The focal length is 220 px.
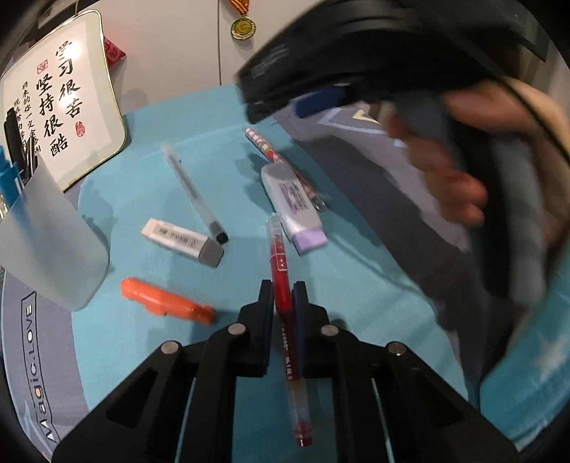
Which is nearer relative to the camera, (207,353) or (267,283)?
(207,353)

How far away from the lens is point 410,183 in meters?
0.202

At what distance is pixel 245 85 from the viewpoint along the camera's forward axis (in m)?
0.086

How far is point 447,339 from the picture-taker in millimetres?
109

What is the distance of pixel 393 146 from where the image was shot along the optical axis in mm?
242

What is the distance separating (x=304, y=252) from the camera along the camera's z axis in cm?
14.3

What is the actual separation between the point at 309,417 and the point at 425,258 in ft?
0.465

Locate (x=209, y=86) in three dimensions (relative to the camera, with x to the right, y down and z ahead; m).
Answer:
(-0.202, -0.383, 0.454)

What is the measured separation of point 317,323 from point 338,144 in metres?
0.203

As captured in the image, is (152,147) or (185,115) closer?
(152,147)

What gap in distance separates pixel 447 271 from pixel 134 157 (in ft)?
1.099

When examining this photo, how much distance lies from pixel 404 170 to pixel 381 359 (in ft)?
0.710

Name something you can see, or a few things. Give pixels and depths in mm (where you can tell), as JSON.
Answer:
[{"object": "frosted pen cup", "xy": [50, 249]}, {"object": "red-checked pen", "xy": [274, 157]}, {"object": "red pen", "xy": [281, 271], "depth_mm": 121}, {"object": "clear pen", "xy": [192, 194]}, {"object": "white eraser", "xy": [182, 242], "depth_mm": 131}, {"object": "orange marker", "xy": [164, 301], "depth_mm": 108}]

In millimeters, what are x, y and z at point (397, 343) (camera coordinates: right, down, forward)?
(42, 42, 67)

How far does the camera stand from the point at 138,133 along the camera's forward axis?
228mm

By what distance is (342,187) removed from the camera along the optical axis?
0.614ft

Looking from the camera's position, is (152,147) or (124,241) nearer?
(124,241)

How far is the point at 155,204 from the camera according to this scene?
0.160 m
